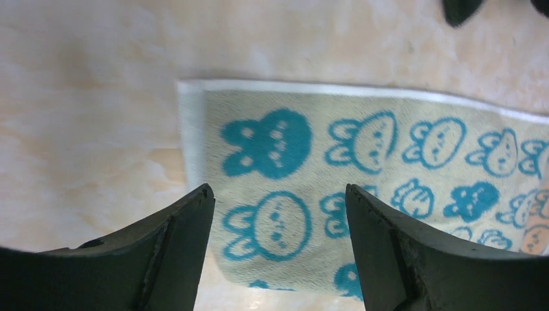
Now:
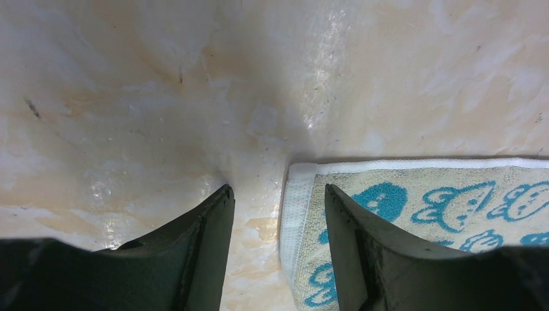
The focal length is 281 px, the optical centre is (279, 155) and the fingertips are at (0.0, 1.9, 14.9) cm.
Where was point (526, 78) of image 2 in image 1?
[383, 4]
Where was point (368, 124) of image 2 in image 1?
[249, 39]
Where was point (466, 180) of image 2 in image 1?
[364, 110]
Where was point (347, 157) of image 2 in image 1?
[236, 74]
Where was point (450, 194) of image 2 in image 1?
[354, 128]
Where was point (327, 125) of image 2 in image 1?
[207, 36]
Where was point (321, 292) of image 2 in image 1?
[240, 241]
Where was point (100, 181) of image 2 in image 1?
out of view
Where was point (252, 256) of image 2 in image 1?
[161, 204]
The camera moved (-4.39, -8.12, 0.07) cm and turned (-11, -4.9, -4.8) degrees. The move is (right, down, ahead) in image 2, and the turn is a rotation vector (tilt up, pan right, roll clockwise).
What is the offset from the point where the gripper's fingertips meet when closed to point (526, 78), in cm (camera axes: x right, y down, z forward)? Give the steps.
In image 1: (383, 4)
Lens distortion: small
Without the rotation = (383, 4) rotated by (11, 4.9, 4.8) degrees = (445, -71)
Parallax in y = -71 − 78 = -149 px
Pixels from centre = -71 − 155 = -226 px
Depth = (focal length × move down − pixels from centre × move ahead) ÷ parallax = (281 × (-8.12) − (-226) × 0.07) ÷ (-149) = (-2281.72 − (-15.82)) ÷ (-149) = -2265.9 ÷ (-149) = 15.2 cm
Right of the camera ≈ 13.6 cm
Down from the camera ≈ -4.2 cm
From the fingertips = (right, down, depth) − fingertips = (13.6, -4.2, 15.2) − (0.0, 1.9, 14.9) = (13.6, -6.1, 0.3) cm
Between the fingers? no
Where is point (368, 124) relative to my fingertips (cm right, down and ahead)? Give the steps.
In image 1: (249, 39)
Lens distortion: small
Without the rotation = (249, 39) rotated by (11, 4.9, 4.8) degrees = (284, -31)
Parallax in y = -31 − 124 = -155 px
Pixels from centre = -31 − 155 = -186 px
Depth = (focal length × move down − pixels from centre × move ahead) ÷ parallax = (281 × (-8.12) − (-186) × 0.07) ÷ (-155) = (-2281.72 − (-13.02)) ÷ (-155) = -2268.7 ÷ (-155) = 14.6 cm
Right of the camera = (x − centre x) × depth ÷ focal length = (368 − 279) × 14.6 ÷ 281 = 4.6 cm
Down from the camera = (y − centre y) × depth ÷ focal length = (124 − 155) × 14.6 ÷ 281 = -1.6 cm
From the fingertips = (right, down, depth) − fingertips = (4.6, -1.6, 14.6) − (0.0, 1.9, 14.9) = (4.6, -3.5, -0.3) cm
Between the fingers? no
